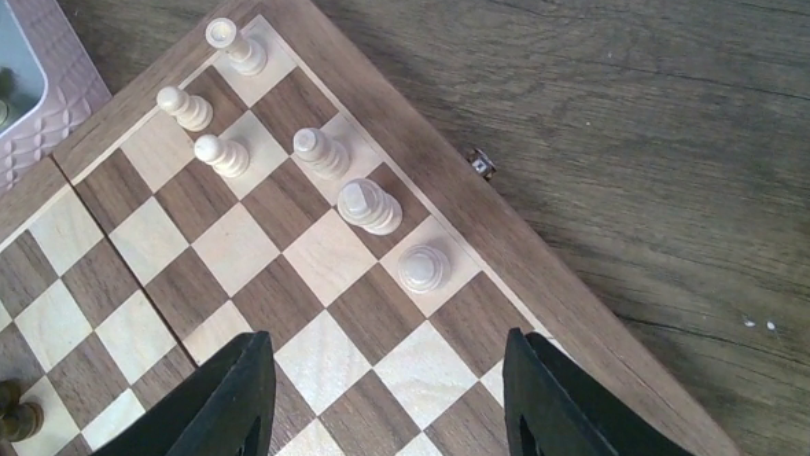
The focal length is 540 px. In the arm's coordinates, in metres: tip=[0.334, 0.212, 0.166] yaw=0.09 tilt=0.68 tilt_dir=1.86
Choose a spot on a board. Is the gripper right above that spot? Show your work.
Board: pixel (389, 408)
Where the gripper would land: (435, 326)
Error right in the image: about -0.019 m
Error up in the image: about -0.032 m
Image right, in the arm's axes = (cos(yaw), sin(yaw)) = (cos(0.09), sin(0.09)) = (0.996, 0.090)
Image up, in the arm's axes = (-sin(yaw), cos(yaw)) = (-0.090, 0.996)
Move = error right * image right + error up * image up = -0.019 * (0.996, 0.090) + (-0.032) * (-0.090, 0.996) = (-0.016, -0.034) m
New position = tip + move = (0.334, 0.212) + (-0.016, -0.034) = (0.318, 0.178) m
Length of the move = sqrt((-0.016)^2 + (-0.034)^2) = 0.038 m
Lined up (within 0.02 m)? 0.038 >= 0.02, so no
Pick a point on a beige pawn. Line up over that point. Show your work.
Beige pawn: pixel (194, 113)
Where the gripper would land: (435, 326)
Error right in the image: about -0.104 m
Error up in the image: about 0.090 m
Image right, in the arm's axes = (cos(yaw), sin(yaw)) = (cos(0.09), sin(0.09)) = (0.996, 0.090)
Image up, in the arm's axes = (-sin(yaw), cos(yaw)) = (-0.090, 0.996)
Move = error right * image right + error up * image up = -0.104 * (0.996, 0.090) + 0.090 * (-0.090, 0.996) = (-0.112, 0.080) m
New position = tip + move = (0.334, 0.212) + (-0.112, 0.080) = (0.222, 0.292) m
Length of the move = sqrt((-0.112)^2 + 0.080^2) = 0.138 m
Lined up already (within 0.02 m)? 0.138 >= 0.02, so no
